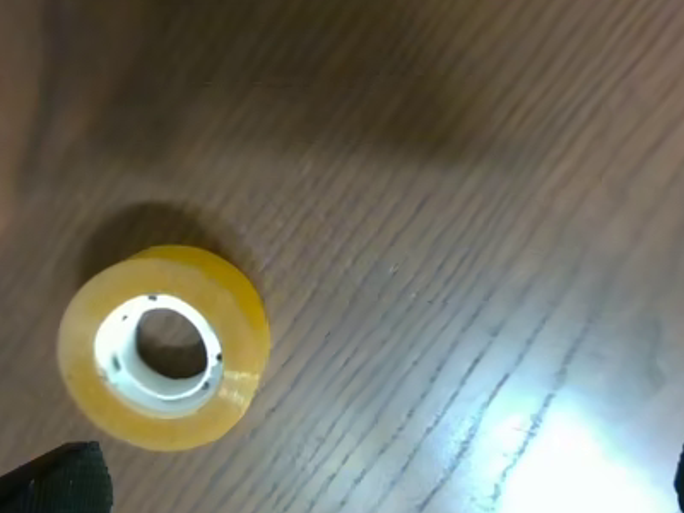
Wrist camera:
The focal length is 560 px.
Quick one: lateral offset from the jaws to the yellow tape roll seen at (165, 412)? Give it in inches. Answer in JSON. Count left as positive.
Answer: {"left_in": 2.3}
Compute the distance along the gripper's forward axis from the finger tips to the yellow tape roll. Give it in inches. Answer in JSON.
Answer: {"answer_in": 2.1}
